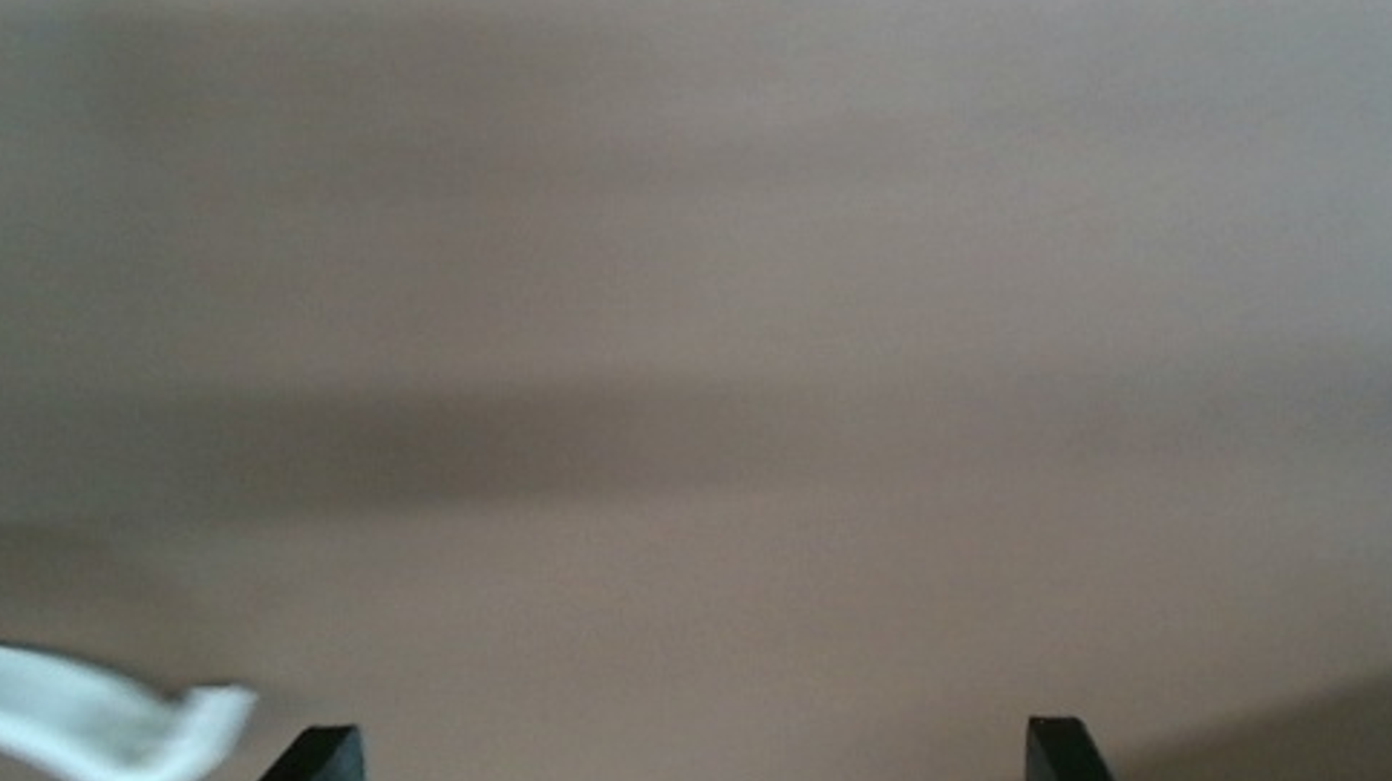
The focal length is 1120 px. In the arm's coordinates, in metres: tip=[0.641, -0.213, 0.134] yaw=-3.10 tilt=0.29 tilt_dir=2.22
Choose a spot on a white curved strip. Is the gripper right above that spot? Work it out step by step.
White curved strip: at (44, 698)
Going straight down, the gripper lands at: (643, 393)
Offset right in the picture ≈ -0.156 m
Offset up in the picture ≈ -0.064 m
Picture right, in the arm's axes = (cos(yaw), sin(yaw)) = (cos(-3.10), sin(-3.10)) = (-0.999, -0.042)
Picture up, in the arm's axes = (-sin(yaw), cos(yaw)) = (0.042, -0.999)
Move = offset right * picture right + offset up * picture up = -0.156 * (-0.999, -0.042) + (-0.064) * (0.042, -0.999) = (0.153, 0.070) m
Target = tip + move = (0.641, -0.213) + (0.153, 0.070) = (0.794, -0.143) m
Distance to move = sqrt(0.153^2 + 0.070^2) = 0.168 m
Lined up (within 0.02 m)? 0.168 >= 0.02, so no
